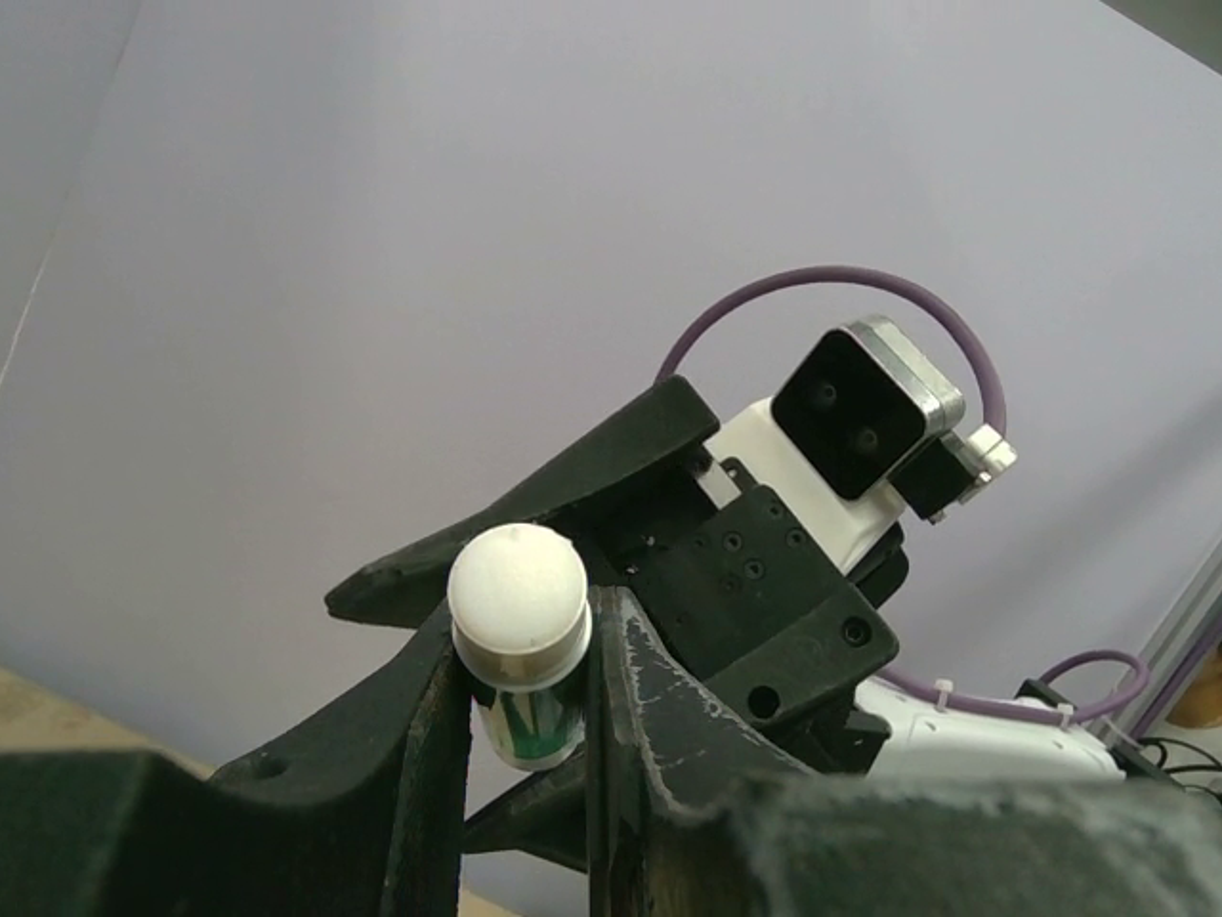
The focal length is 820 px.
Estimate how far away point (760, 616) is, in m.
0.234
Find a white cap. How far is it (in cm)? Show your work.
Pixel: (518, 581)
Opposite edges: (512, 524), (525, 689)
Span in the image = √((525 − 512)² + (689 − 524)²) = 166 px
Physical span ≈ 2.2 cm
Distance = focal length × physical span ÷ span in the image = 820 × 2.2 ÷ 166 = 10.9 cm
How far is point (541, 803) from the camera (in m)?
0.166
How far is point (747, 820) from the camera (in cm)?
3.9
